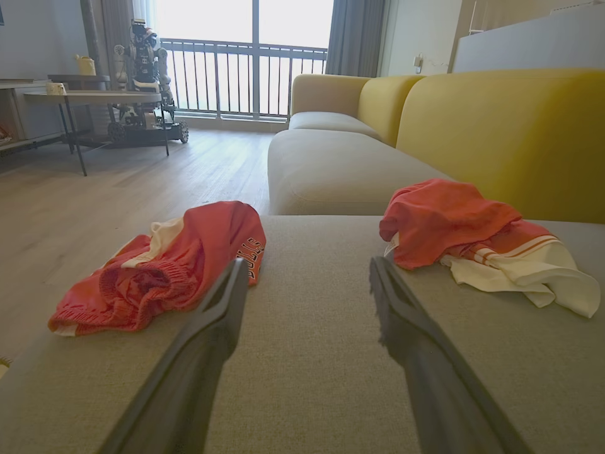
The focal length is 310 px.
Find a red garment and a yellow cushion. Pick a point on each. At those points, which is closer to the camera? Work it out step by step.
Red garment: at (442, 216), depth ≈ 37.5 cm
Yellow cushion: at (384, 93), depth ≈ 202.7 cm
Compare the depths: 37.5 < 202.7
Closer: red garment
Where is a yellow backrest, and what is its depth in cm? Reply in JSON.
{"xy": [543, 134], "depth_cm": 73.1}
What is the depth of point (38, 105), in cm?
207.1
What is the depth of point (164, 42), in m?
3.63
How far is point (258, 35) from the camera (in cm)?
365.2
